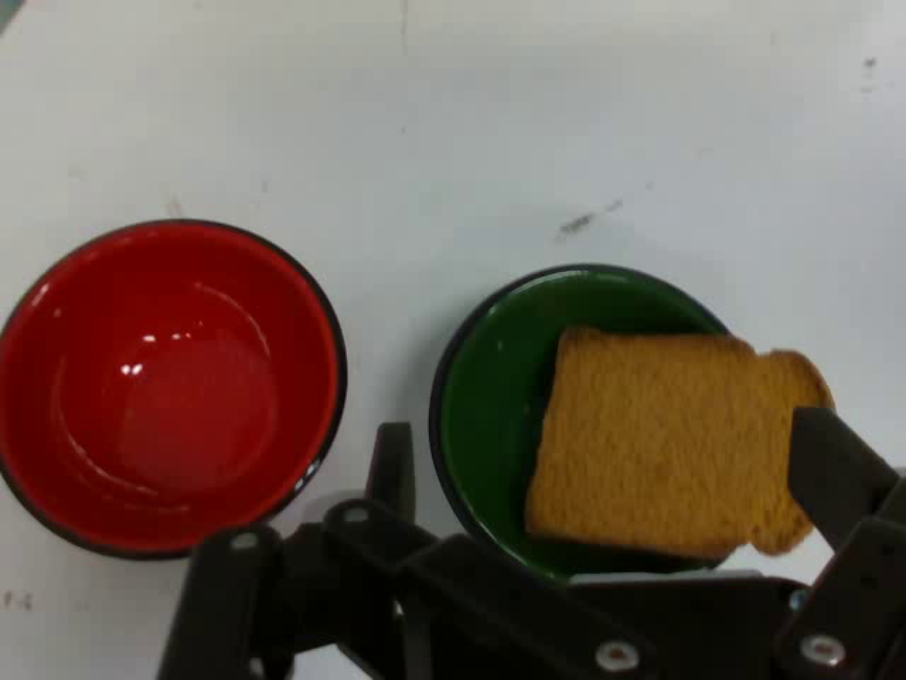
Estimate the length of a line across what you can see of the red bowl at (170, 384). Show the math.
Actual size ≈ 15.0 cm
Edges: (172, 221), (172, 557)
Size in the image = 557 - 221 = 336 px
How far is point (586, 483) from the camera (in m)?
0.38
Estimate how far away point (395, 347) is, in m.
0.45
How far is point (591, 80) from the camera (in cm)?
51.3
